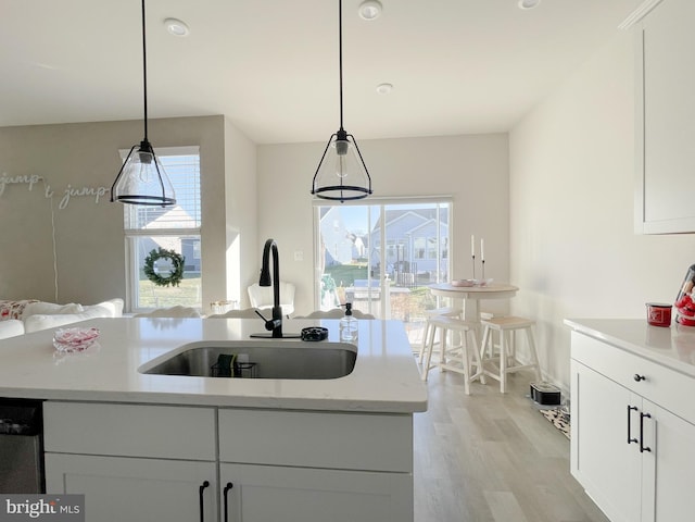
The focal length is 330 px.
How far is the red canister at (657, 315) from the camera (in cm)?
147.0
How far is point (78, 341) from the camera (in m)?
1.242
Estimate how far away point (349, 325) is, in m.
1.484
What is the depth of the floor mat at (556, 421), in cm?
245.1
